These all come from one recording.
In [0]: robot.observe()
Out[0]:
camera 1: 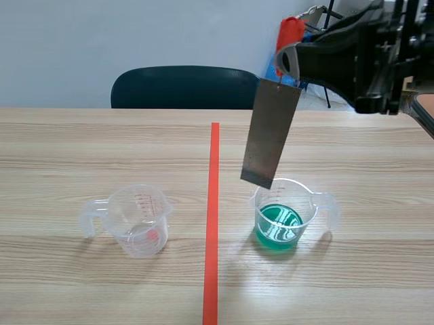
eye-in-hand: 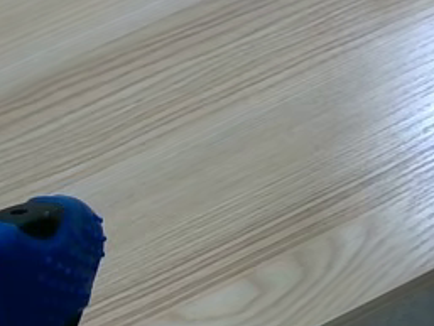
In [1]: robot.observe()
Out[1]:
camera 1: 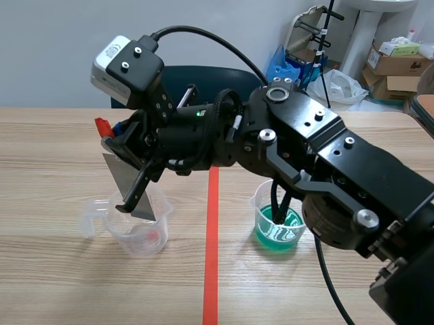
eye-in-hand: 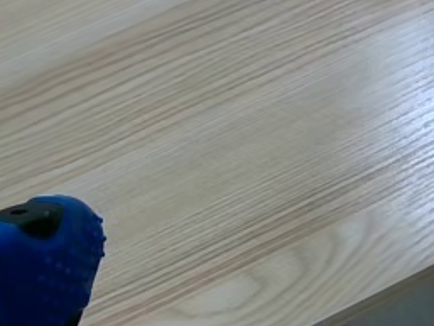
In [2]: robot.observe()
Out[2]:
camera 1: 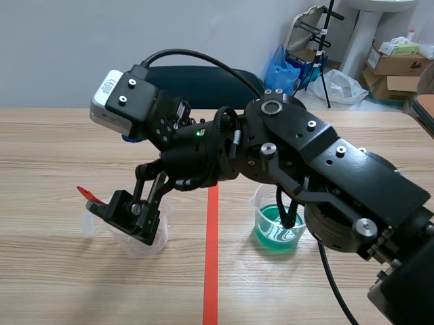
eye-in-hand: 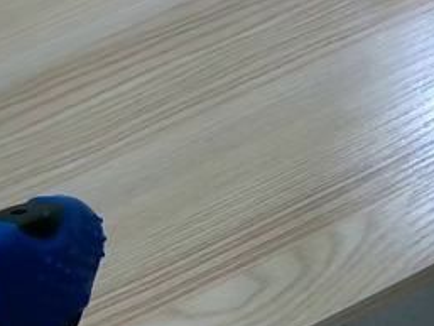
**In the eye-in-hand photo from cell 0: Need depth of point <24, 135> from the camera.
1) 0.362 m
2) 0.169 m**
1

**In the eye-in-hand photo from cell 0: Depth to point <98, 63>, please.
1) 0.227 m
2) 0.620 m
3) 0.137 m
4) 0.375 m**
4

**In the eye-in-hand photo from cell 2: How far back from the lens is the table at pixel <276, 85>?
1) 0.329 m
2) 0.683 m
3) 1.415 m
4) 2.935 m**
1

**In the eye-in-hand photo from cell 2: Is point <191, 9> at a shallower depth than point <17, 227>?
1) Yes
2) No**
2

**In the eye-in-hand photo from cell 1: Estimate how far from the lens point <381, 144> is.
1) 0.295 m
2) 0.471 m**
1

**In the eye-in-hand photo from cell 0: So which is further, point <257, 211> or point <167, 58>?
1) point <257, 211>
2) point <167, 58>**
2

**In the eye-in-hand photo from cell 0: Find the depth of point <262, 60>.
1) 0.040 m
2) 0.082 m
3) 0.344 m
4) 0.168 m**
3

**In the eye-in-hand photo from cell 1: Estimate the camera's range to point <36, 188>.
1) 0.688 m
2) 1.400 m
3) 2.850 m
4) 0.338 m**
4

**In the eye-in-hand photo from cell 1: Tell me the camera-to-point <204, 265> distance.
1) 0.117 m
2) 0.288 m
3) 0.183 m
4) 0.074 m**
2

